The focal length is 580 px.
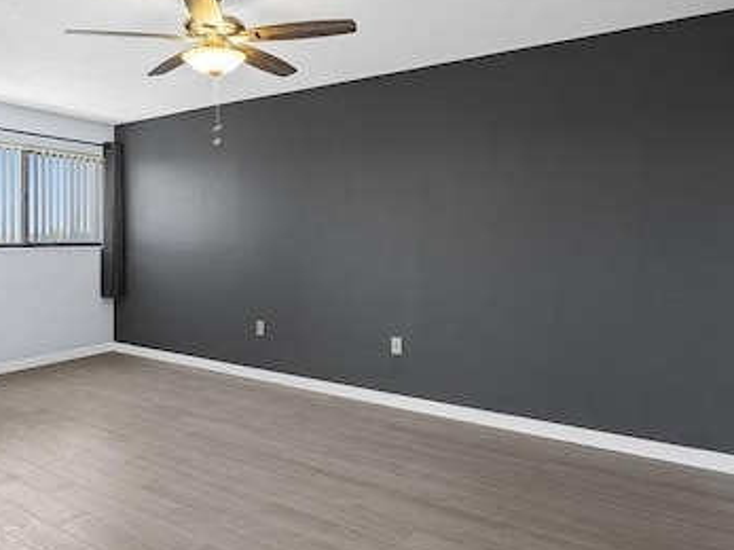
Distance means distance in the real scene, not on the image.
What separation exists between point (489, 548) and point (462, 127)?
109 inches

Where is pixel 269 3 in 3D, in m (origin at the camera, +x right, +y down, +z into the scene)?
(-0.53, -1.46, 3.00)

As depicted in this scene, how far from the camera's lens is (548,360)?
13.5 feet

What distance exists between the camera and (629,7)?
3432 millimetres

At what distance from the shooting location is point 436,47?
396 centimetres

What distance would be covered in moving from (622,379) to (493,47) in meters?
2.23

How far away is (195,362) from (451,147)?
124 inches

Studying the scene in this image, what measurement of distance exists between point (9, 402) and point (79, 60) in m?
2.63

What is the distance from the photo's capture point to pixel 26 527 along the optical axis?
233cm

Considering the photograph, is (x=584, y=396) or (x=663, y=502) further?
(x=584, y=396)

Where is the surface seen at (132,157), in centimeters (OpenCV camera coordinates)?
(-257, -129, 587)

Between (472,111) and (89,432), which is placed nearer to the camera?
(89,432)

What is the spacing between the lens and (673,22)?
3682mm

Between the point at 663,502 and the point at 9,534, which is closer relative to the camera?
the point at 9,534

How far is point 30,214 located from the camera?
16.8 ft

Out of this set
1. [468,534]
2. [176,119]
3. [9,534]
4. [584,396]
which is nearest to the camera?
[9,534]

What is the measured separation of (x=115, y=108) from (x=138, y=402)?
2846mm

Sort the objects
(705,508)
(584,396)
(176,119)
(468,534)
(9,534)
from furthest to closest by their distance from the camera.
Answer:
1. (176,119)
2. (584,396)
3. (705,508)
4. (468,534)
5. (9,534)

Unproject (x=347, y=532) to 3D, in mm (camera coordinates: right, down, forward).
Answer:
(-110, 1115, 2615)

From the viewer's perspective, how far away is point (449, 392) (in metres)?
4.42

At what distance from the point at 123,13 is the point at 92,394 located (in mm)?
2962

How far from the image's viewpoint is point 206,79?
4.39 m

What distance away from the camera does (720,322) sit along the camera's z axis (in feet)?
12.1
